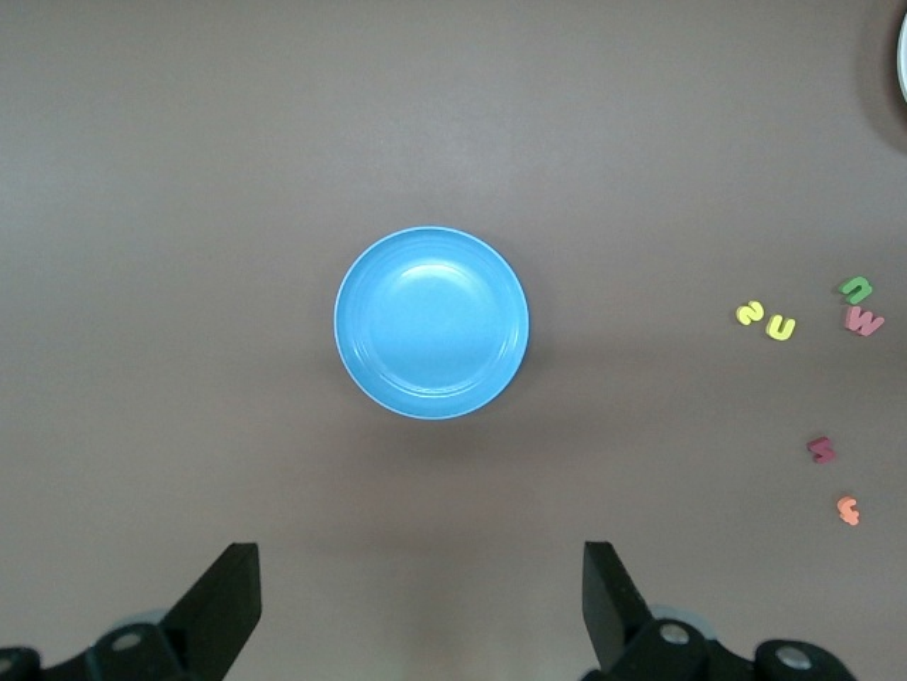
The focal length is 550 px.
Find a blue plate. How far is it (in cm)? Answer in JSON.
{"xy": [432, 321], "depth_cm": 57.1}
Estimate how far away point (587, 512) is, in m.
0.614
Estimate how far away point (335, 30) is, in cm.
52.6
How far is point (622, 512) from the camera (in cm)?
61.2
